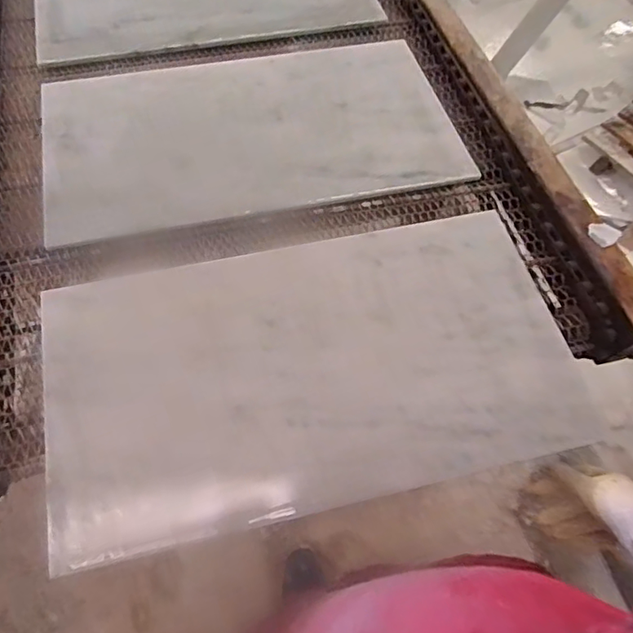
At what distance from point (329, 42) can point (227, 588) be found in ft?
3.648

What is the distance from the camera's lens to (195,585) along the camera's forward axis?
43.94 inches

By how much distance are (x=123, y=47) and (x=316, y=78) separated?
318mm

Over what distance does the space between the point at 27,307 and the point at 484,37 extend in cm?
191.2

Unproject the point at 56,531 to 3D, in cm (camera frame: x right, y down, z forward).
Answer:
(-26.0, 21.1, 48.8)

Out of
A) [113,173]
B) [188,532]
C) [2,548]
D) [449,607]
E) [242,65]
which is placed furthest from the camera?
[2,548]

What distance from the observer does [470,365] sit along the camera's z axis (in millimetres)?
625

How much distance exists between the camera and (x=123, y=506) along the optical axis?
51.4 centimetres

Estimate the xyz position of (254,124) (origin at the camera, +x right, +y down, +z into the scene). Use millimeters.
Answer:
(-95, -284, 699)

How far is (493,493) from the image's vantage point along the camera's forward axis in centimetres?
122.1

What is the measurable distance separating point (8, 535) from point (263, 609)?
0.578 m

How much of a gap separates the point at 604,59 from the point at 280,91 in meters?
1.731

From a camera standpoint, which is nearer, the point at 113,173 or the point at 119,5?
the point at 113,173

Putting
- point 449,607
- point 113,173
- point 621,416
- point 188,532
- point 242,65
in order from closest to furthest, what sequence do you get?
1. point 449,607
2. point 188,532
3. point 113,173
4. point 242,65
5. point 621,416

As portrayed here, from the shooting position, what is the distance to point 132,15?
751 millimetres

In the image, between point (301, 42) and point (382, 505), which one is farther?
point (382, 505)

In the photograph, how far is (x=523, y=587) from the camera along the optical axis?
0.403 m

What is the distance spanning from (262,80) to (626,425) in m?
1.208

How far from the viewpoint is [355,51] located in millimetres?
768

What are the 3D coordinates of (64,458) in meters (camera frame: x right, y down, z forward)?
(-0.267, 0.147, 0.509)

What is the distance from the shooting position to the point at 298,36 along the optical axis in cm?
81.5

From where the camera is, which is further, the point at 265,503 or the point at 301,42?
the point at 301,42

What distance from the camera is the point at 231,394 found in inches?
22.31
